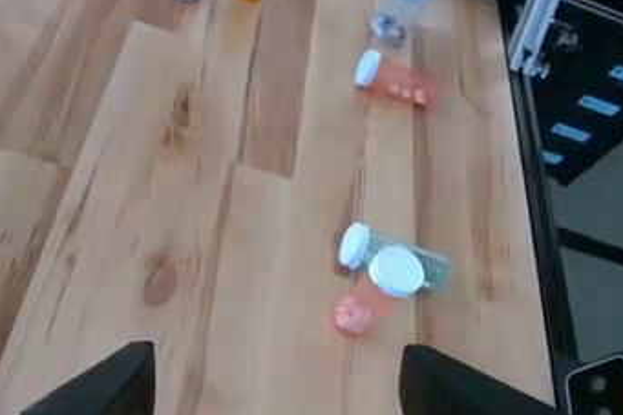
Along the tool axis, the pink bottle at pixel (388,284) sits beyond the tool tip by 0.178 m.
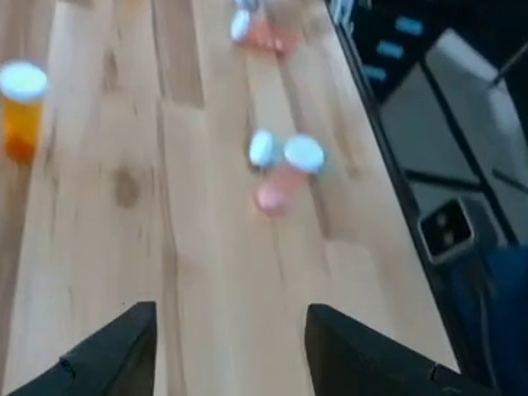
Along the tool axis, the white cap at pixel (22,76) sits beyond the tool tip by 0.193 m.
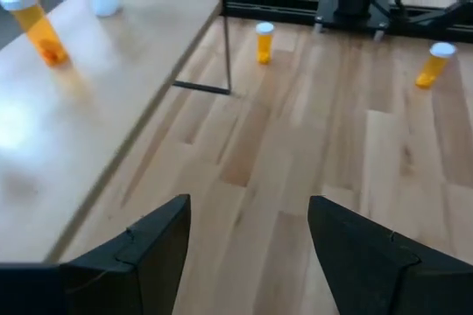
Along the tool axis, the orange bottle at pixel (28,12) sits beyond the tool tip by 0.166 m.
